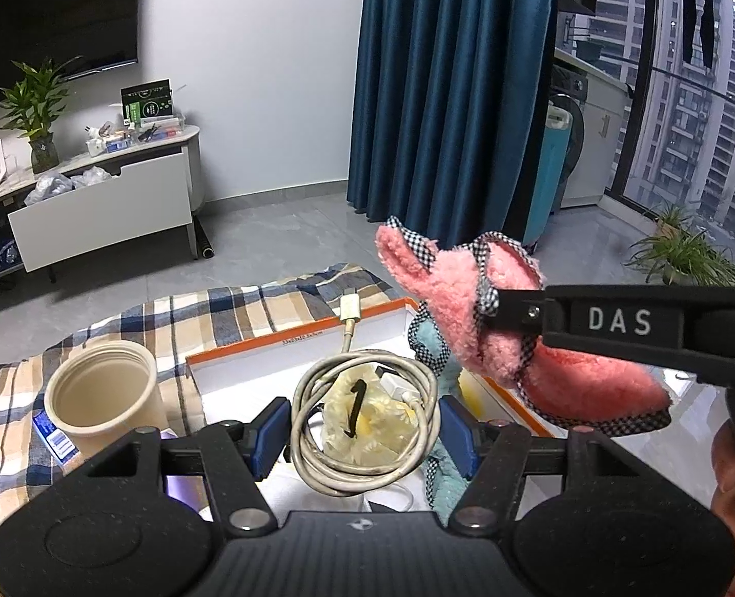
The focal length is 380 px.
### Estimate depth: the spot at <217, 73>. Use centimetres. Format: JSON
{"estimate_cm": 127.4}

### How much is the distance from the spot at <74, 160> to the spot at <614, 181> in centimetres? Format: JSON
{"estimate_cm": 311.1}

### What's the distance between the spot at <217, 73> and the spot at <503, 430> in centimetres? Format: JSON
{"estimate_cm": 165.1}

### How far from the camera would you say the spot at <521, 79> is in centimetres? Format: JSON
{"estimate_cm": 77.8}

